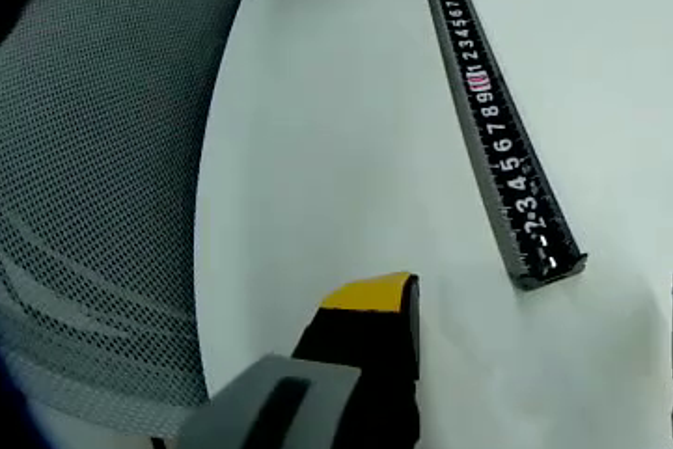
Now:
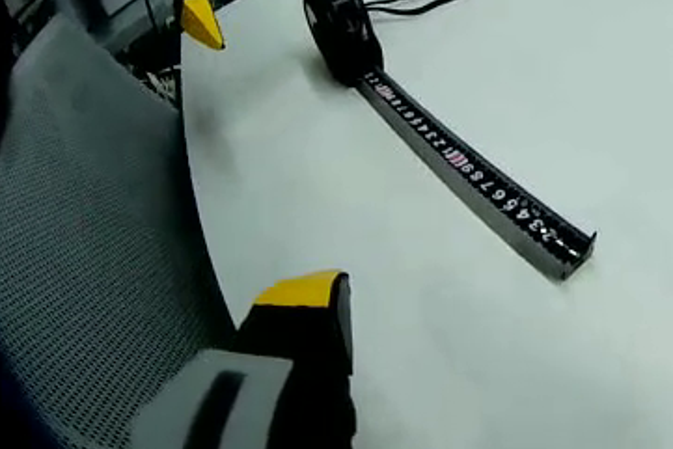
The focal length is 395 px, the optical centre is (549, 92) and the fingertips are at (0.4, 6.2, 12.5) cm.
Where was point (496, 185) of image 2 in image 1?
[506, 131]
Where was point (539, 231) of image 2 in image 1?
[525, 215]
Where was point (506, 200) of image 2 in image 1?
[507, 155]
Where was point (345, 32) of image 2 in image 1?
out of view
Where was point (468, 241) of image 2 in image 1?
[451, 191]
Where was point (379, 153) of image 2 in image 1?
[408, 48]
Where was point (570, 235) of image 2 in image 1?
[559, 237]
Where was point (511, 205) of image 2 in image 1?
[510, 166]
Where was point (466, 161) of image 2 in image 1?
[489, 87]
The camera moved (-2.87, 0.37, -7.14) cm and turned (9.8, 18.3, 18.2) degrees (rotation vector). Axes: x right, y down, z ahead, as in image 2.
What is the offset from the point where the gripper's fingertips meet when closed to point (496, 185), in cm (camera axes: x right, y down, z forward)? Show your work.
Match in image 1: (506, 131)
Lens distortion: small
With the camera's turn undone = (506, 131) rotated by (-9.8, -18.3, -18.2) degrees = (395, 242)
Disparity in x = 395 - 496 = -101 px
Pixels from centre = 395 - 549 = -154 px
Depth = (focal length × move right - pixels from centre × move ahead) / disparity = (395 × (-2.87) - (-154) × (-7.14)) / (-101) = (-1133.65 - 1099.56) / (-101) = -2233.21 / (-101) = 22.1 cm
Right of the camera = (x - centre x) × depth / focal length = (496 - 549) × 22.1 / 395 = -3.0 cm
Down from the camera = (y - centre y) × depth / focal length = (185 - 92) × 22.1 / 395 = 5.2 cm
From the fingertips = (right, down, depth) - fingertips = (-3.0, 5.2, 22.1) - (0.4, 6.2, 12.5) = (-3.4, -1.0, 9.6) cm
Between the fingers? no
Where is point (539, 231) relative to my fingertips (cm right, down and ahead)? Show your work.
Match in image 1: (525, 215)
Lens distortion: small
With the camera's turn undone = (525, 215) rotated by (-9.8, -18.3, -18.2) degrees = (445, 327)
Disparity in y = 327 - 231 = 96 px
Pixels from centre = 327 - 92 = 235 px
Depth = (focal length × move down - pixels from centre × move ahead) / disparity = (395 × 0.37 - 235 × (-7.14)) / 96 = (146.15 - (-1677.9)) / 96 = 1824.05 / 96 = 19.0 cm
Right of the camera ≈ -0.5 cm
Down from the camera ≈ 7.1 cm
From the fingertips = (right, down, depth) - fingertips = (-0.5, 7.1, 19.0) - (0.4, 6.2, 12.5) = (-0.9, 0.9, 6.5) cm
Between the fingers? no
